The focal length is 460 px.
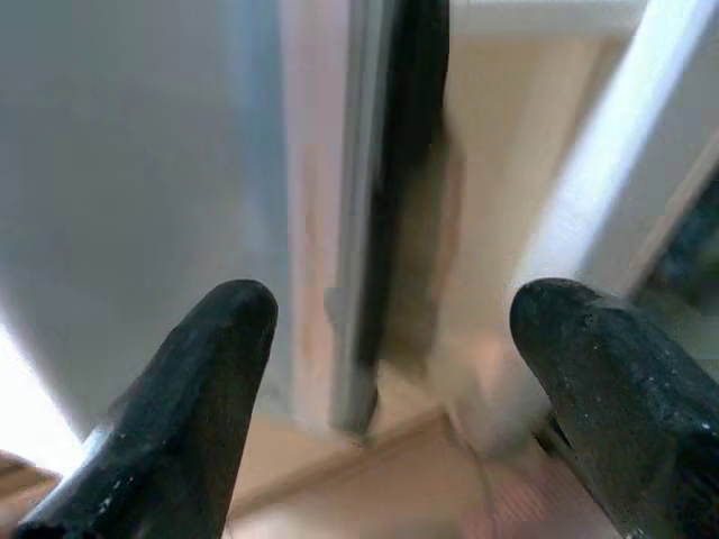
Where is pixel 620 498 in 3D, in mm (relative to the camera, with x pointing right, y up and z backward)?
(38, -34, -67)

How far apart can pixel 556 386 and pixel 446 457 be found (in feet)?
2.75

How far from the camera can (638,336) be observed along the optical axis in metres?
0.07

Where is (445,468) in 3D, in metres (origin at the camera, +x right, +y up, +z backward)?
(0.157, -0.374, -0.832)

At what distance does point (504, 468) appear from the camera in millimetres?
837

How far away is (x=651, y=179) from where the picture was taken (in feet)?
1.51

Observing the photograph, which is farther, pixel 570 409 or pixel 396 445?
pixel 396 445

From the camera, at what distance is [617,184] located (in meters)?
0.45

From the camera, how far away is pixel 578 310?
76 mm

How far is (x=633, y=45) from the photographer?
1.295 feet

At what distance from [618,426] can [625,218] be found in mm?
491

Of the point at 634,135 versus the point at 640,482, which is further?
the point at 634,135

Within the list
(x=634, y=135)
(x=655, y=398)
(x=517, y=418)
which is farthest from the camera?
(x=517, y=418)

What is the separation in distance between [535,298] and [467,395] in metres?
0.79

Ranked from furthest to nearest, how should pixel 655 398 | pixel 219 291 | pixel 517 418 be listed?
pixel 517 418 > pixel 219 291 > pixel 655 398

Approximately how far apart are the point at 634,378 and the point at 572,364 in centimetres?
1.4

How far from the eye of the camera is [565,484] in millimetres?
816

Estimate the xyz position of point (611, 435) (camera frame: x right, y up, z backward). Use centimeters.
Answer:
(3.9, -2.6, -7.0)

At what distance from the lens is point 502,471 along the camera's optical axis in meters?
0.83

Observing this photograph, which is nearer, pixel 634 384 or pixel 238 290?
pixel 634 384

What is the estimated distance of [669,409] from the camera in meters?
0.06

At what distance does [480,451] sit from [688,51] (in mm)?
707
